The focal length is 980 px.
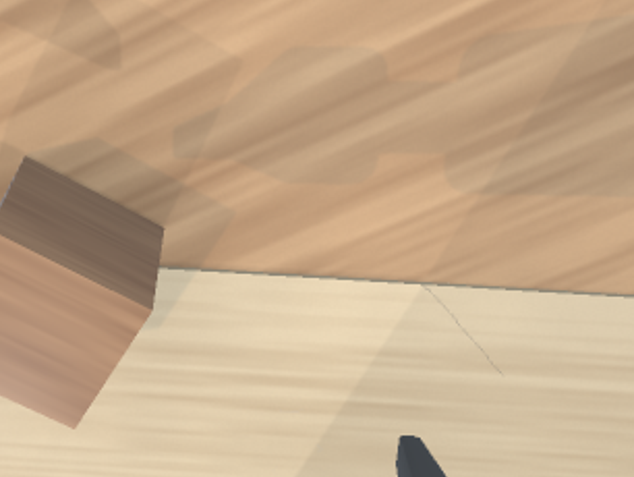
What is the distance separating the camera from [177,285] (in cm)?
24.7

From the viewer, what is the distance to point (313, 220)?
9.56 inches

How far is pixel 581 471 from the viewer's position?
11.22 inches

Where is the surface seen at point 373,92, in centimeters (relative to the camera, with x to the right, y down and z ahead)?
(1.3, -3.3, 22.8)

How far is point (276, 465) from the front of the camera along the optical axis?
0.278 meters

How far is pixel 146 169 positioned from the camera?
0.764 feet

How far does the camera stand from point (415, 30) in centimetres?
22.2

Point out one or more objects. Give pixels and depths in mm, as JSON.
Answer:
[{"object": "cube", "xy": [50, 295], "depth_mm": 202}]

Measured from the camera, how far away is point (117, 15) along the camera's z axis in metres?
0.215

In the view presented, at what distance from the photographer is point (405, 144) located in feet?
0.771

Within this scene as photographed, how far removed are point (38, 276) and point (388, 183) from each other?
0.087 m

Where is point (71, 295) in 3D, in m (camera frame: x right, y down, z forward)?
(-0.052, 0.012, 0.203)
